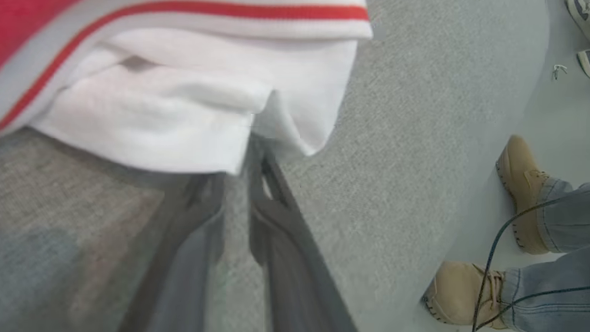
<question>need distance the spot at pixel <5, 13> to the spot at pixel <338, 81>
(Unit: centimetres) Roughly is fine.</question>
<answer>It comes to 8 cm.</answer>
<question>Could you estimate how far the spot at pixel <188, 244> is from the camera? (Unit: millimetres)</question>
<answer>About 71 mm from the camera.</answer>
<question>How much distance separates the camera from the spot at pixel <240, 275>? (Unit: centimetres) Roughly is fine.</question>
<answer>Somewhere near 12 cm.</answer>
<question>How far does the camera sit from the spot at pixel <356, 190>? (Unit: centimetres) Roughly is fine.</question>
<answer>The spot at pixel <356, 190> sits about 16 cm away.</answer>
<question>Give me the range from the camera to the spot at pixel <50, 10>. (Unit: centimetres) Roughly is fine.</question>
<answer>It's 6 cm away.</answer>
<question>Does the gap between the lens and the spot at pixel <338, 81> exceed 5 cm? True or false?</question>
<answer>True.</answer>
